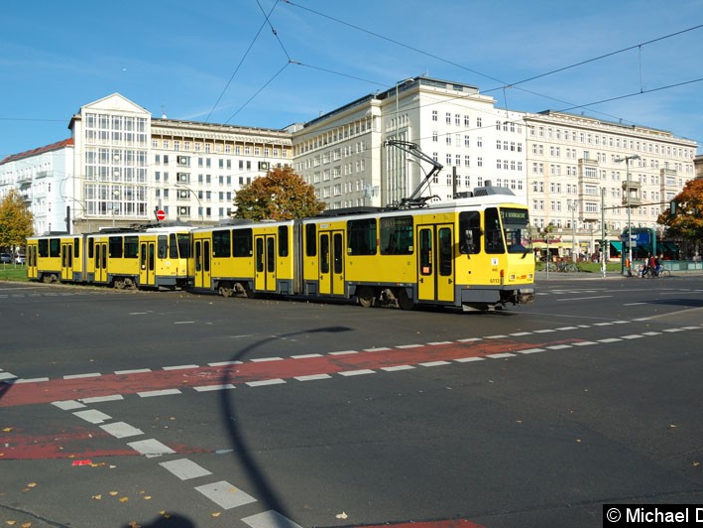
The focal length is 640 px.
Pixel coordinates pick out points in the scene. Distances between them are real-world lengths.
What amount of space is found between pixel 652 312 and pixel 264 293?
1720 cm

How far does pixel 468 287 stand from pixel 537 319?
2125mm

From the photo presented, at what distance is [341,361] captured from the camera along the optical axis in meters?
10.6

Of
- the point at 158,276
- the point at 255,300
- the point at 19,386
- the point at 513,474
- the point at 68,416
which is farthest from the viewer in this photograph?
the point at 158,276

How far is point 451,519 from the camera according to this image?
4.28 meters

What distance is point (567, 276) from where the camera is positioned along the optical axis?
53.6 m

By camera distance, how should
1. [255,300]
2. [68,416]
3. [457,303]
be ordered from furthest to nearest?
[255,300]
[457,303]
[68,416]

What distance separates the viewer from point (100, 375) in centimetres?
949

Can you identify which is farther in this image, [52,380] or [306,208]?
[306,208]

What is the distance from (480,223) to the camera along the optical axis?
18.3 metres

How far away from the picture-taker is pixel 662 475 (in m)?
5.09

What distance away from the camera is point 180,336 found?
45.7 ft

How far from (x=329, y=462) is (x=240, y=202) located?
61.4 m

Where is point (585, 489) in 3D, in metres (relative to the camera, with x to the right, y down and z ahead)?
(1.77, 1.71, 4.80)

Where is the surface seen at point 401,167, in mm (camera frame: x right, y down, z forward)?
(6061, -11812, 77567)

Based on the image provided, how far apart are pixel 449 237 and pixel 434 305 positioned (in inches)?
138

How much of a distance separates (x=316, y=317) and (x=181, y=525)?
14236 millimetres

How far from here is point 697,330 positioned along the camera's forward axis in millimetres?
15150

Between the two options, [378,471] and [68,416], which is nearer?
[378,471]

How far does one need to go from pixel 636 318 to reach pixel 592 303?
5.52m

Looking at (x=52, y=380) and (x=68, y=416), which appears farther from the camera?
(x=52, y=380)

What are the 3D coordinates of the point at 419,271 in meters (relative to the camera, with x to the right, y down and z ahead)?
(2.13, 0.23, 19.76)

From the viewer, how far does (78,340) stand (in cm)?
1341
